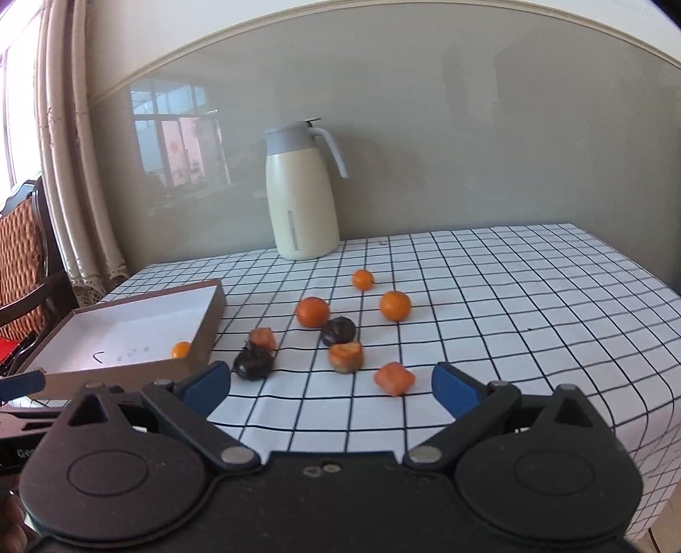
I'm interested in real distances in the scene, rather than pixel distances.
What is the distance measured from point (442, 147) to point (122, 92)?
2.806 feet

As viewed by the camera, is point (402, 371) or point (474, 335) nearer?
point (402, 371)

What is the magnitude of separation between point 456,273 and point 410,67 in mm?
449

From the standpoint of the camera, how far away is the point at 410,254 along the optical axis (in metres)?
0.58

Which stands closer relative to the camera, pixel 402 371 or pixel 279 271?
pixel 402 371

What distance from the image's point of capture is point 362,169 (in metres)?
0.66

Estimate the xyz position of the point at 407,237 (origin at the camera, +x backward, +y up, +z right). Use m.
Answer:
(-0.667, 0.083, 0.144)

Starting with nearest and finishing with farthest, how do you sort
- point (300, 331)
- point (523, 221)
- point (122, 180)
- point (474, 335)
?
1. point (474, 335)
2. point (300, 331)
3. point (523, 221)
4. point (122, 180)

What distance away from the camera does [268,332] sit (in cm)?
35.6

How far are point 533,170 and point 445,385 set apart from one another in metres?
0.70

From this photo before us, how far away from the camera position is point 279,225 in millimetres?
611

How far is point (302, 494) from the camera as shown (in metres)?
0.04

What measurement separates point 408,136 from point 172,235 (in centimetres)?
63.9

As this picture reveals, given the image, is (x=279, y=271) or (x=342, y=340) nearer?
(x=342, y=340)

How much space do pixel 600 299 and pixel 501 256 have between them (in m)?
0.21

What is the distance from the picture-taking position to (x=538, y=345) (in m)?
0.29

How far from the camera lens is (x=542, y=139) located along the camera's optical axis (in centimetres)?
57.7

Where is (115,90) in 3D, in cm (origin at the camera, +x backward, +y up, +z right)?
(-61.6, 53.8, -62.9)

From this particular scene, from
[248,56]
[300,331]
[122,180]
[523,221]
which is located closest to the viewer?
[300,331]

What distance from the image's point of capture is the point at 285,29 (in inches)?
21.53

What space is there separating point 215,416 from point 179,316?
25.1cm

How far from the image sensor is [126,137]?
0.67 m

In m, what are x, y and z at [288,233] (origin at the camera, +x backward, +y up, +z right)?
(-0.606, 0.083, -0.100)
